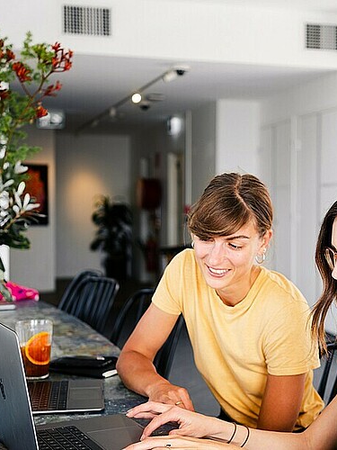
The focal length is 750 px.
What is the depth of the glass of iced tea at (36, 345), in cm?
223.6
